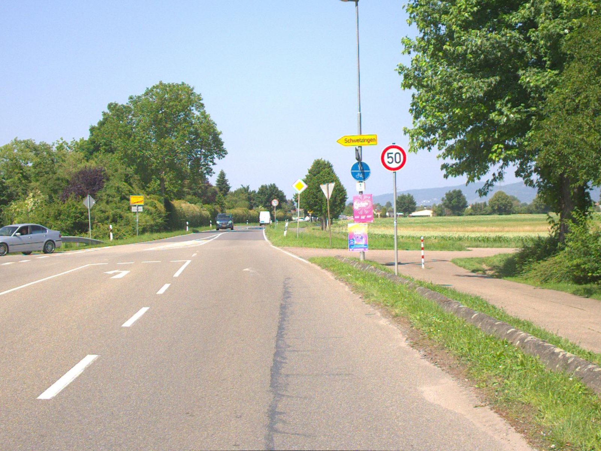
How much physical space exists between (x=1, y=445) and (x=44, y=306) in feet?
37.6

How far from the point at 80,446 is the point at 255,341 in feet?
20.1

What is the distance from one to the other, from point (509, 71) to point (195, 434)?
24421 millimetres

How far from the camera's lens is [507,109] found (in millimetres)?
31397

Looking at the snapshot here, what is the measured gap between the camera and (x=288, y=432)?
8.63 meters

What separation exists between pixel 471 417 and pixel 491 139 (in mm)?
23616

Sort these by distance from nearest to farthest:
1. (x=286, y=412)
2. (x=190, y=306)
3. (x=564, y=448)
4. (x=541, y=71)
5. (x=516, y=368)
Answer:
(x=564, y=448) < (x=286, y=412) < (x=516, y=368) < (x=190, y=306) < (x=541, y=71)

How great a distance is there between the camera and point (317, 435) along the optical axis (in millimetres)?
8616

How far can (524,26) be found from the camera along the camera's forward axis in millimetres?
32018

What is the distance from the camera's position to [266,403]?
32.2 feet

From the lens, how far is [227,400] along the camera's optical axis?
10044mm

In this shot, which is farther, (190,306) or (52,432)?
(190,306)

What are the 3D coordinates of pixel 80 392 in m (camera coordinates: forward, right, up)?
(10.31, -1.76, -1.33)

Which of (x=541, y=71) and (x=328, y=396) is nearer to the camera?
(x=328, y=396)

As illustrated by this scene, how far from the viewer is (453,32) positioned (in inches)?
1413

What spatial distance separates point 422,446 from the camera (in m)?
8.19

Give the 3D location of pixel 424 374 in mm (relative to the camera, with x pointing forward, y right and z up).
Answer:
(11524, 1111, -1325)

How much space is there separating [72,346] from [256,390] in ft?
12.5

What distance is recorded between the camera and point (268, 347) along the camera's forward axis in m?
13.6

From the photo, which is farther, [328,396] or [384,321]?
[384,321]

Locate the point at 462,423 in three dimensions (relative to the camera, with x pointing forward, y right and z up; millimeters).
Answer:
(8970, 1126, -1371)

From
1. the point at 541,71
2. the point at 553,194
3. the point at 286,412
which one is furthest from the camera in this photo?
the point at 553,194

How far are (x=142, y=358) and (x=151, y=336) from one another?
216 cm
